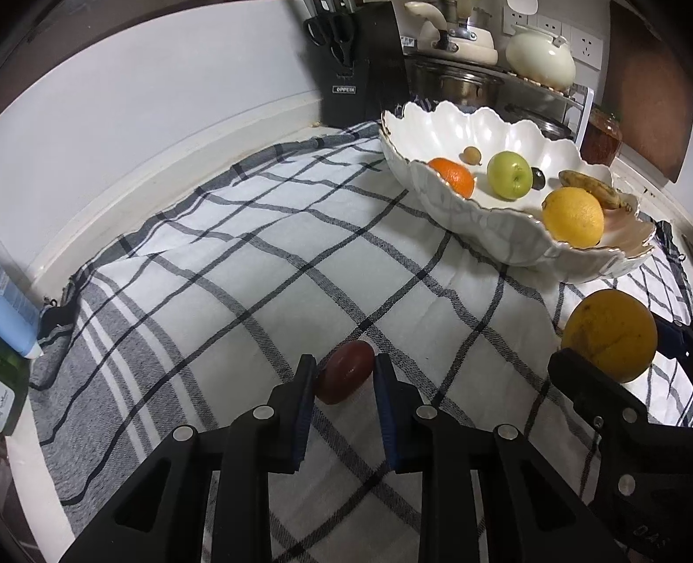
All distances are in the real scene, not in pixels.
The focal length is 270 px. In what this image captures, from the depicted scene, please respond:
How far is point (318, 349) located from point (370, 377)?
0.034 m

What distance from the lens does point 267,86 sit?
1.056ft

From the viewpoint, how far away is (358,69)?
308mm

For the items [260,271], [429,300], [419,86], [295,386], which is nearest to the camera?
[295,386]

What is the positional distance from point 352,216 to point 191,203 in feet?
0.602

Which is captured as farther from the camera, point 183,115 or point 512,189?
point 183,115

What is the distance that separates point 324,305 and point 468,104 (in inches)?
20.13

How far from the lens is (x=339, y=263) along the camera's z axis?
0.191 meters

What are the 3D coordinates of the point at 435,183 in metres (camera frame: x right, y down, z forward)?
(0.051, -0.057, 0.144)

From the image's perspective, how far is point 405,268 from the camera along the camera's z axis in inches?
7.28

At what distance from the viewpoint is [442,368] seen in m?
0.136

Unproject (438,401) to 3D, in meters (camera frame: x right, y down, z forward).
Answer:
(0.048, 0.061, 0.125)

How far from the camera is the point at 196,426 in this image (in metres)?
0.118

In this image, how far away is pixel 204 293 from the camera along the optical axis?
0.587 feet

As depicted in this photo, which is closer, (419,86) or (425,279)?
(425,279)

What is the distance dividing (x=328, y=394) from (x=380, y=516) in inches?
2.61

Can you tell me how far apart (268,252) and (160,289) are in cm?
9.8

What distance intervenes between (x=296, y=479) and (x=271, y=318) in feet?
0.317

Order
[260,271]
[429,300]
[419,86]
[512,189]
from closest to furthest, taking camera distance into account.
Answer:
[429,300], [260,271], [512,189], [419,86]

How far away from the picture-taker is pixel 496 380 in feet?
0.419

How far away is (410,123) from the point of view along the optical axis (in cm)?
24.9

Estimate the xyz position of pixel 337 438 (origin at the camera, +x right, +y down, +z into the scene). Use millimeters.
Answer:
(-4, 76, 116)
